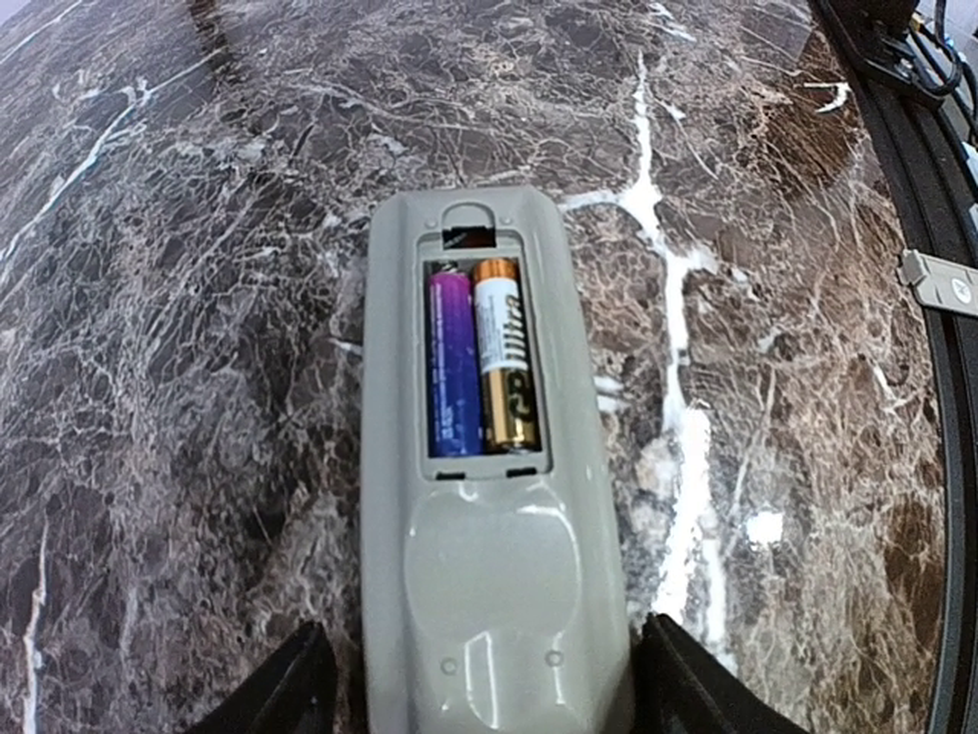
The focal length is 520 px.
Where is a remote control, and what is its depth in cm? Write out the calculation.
Pixel: (492, 505)
Edge pixels: (361, 470), (603, 457)
Apparent size = √((603 - 361)² + (470 - 457)²) = 242 px
Actual size ≈ 4.6 cm
Depth = focal length · actual size / apparent size = 520 · 4.6 / 242 = 9.9 cm
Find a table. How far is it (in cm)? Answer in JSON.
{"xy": [184, 305], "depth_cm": 13.4}
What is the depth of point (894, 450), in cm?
11.6
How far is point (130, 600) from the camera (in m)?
0.097
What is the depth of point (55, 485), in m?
0.108
